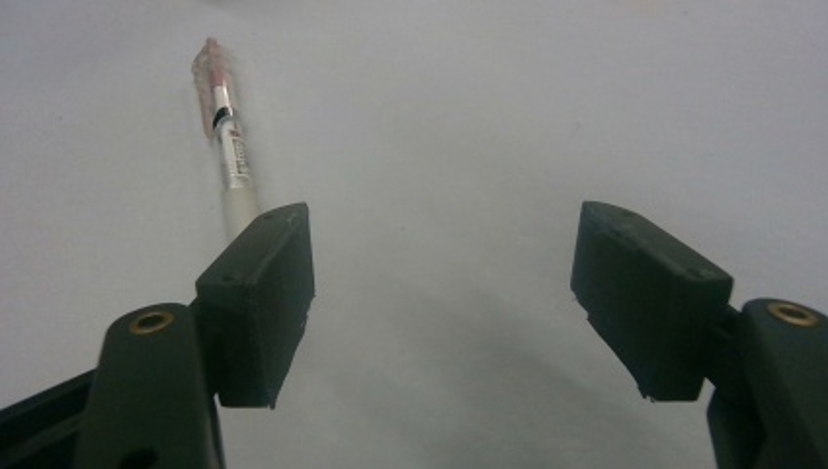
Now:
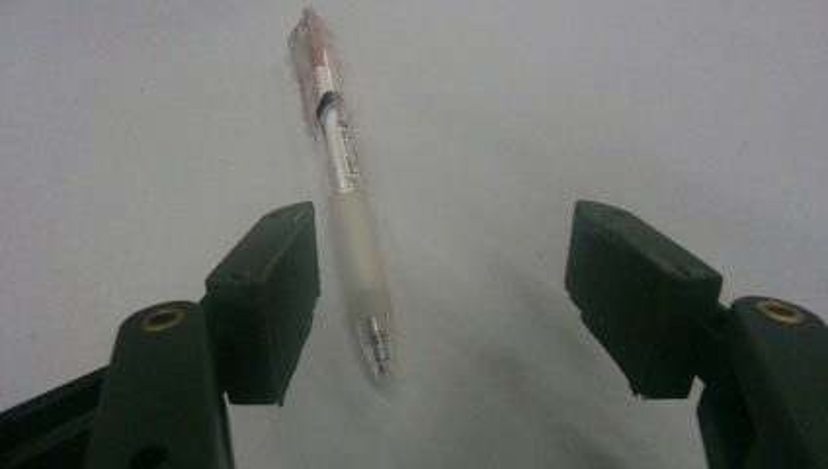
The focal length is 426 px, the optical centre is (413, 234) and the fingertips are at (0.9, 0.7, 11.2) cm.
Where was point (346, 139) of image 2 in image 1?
[237, 146]
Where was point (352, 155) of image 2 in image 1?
[241, 158]
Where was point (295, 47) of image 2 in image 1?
[198, 72]
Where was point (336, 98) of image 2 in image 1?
[231, 113]
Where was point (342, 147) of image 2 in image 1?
[233, 152]
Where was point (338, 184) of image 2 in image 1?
[230, 182]
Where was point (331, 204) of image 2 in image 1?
[222, 199]
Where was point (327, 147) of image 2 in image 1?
[221, 154]
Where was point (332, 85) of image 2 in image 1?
[229, 101]
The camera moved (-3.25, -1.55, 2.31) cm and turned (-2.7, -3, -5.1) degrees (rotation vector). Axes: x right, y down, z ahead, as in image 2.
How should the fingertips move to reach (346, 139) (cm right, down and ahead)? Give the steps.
Same point in image 1: (237, 146)
Lens distortion: small
Corrected for the turn = (237, 146) rotated by (2.7, 3, 5.1) degrees = (270, 113)
Parallax in x = 270 − 346 = -76 px
Pixels from centre = 270 − 413 = -143 px
Depth = (focal length × move right − pixels from centre × move ahead) ÷ parallax = (426 × (-3.25) − (-143) × 2.31) ÷ (-76) = (-1384.5 − (-330.33)) ÷ (-76) = -1054.17 ÷ (-76) = 13.9 cm
Right of the camera = (x − centre x) × depth ÷ focal length = (346 − 413) × 13.9 ÷ 426 = -2.2 cm
Down from the camera = (y − centre y) × depth ÷ focal length = (139 − 234) × 13.9 ÷ 426 = -3.1 cm
From the fingertips = (right, down, depth) − fingertips = (-2.2, -3.1, 13.9) − (0.9, 0.7, 11.2) = (-3.1, -3.8, 2.7) cm
Between the fingers? no
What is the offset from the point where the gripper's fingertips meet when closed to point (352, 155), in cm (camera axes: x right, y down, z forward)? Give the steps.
Same point in image 1: (241, 158)
Lens distortion: small
Corrected for the turn = (241, 158) rotated by (2.7, 3, 5.1) degrees = (273, 125)
Parallax in x = 273 − 352 = -79 px
Pixels from centre = 273 − 413 = -140 px
Depth = (focal length × move right − pixels from centre × move ahead) ÷ parallax = (426 × (-3.25) − (-140) × 2.31) ÷ (-79) = (-1384.5 − (-323.4)) ÷ (-79) = -1061.1 ÷ (-79) = 13.4 cm
Right of the camera = (x − centre x) × depth ÷ focal length = (352 − 413) × 13.4 ÷ 426 = -1.9 cm
Down from the camera = (y − centre y) × depth ÷ focal length = (155 − 234) × 13.4 ÷ 426 = -2.5 cm
From the fingertips = (right, down, depth) − fingertips = (-1.9, -2.5, 13.4) − (0.9, 0.7, 11.2) = (-2.8, -3.2, 2.2) cm
Between the fingers? no
